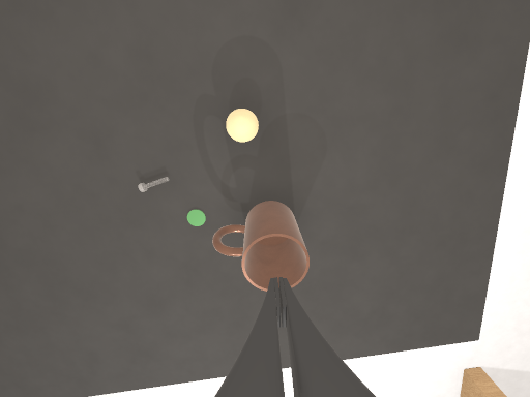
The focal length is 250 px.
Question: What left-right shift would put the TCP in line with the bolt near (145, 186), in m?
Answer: left: 0.159 meters

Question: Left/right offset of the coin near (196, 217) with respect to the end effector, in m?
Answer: left: 0.101 meters

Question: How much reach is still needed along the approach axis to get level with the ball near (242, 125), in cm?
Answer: 14.0 centimeters

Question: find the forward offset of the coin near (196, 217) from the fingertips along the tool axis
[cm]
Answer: 17.5 centimeters

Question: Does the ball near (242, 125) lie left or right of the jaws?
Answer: left

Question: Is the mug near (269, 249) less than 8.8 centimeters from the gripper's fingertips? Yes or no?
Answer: no

